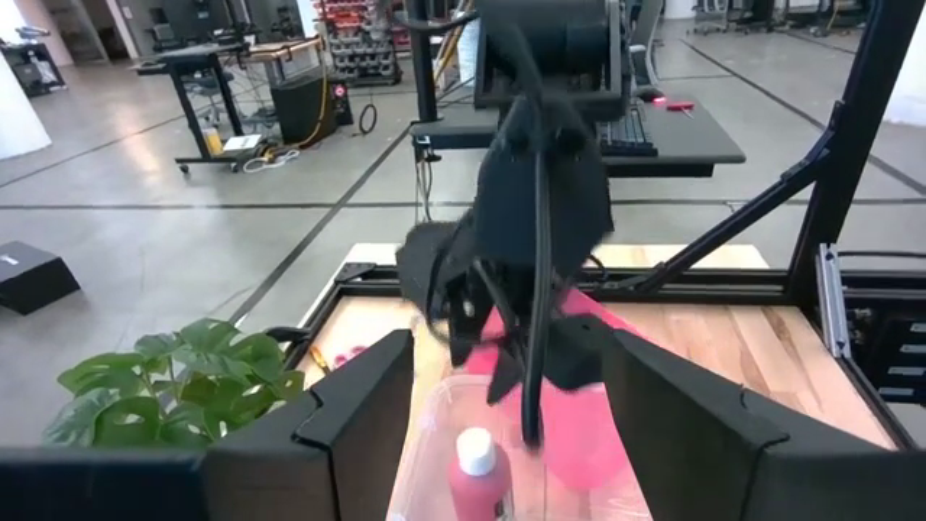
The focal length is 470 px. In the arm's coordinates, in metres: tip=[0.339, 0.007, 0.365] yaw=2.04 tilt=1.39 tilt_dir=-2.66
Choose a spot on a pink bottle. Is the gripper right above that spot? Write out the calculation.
Pink bottle: pixel (481, 465)
Going straight down, the gripper lands: below the picture
Error right in the picture ≈ -0.020 m
Error up in the picture ≈ 0.132 m
Picture right, in the arm's axes = (cos(yaw), sin(yaw)) = (cos(2.04), sin(2.04)) = (-0.452, 0.892)
Picture up, in the arm's axes = (-sin(yaw), cos(yaw)) = (-0.892, -0.452)
Move = error right × picture right + error up × picture up = -0.020 × (-0.452, 0.892) + 0.132 × (-0.892, -0.452) = (-0.109, -0.078) m
New position = tip + move = (0.339, 0.007) + (-0.109, -0.078) = (0.230, -0.071) m
Length of the move = √((-0.109)² + (-0.078)²) = 0.134 m
Lined up (within 0.02 m)? 0.134 ≥ 0.02, so no
